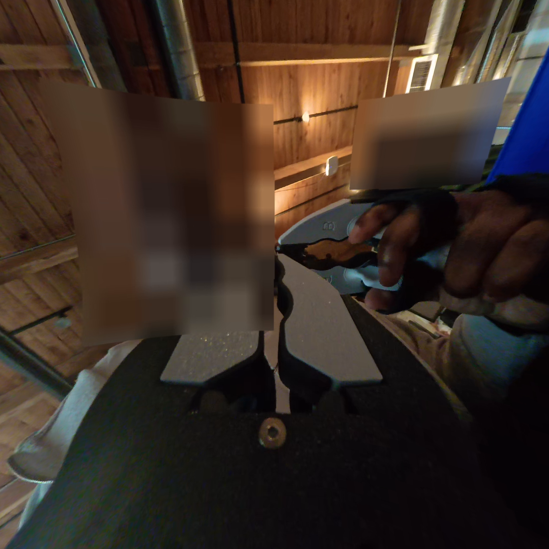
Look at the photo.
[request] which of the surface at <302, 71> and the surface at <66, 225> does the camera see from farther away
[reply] The surface at <302, 71>
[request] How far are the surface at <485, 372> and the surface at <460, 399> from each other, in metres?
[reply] ~0.04 metres
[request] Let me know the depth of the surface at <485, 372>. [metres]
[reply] ~0.21 metres
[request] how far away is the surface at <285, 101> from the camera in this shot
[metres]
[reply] ~2.91 metres
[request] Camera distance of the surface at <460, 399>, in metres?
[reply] ~0.23 metres
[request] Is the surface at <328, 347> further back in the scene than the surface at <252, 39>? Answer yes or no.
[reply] No
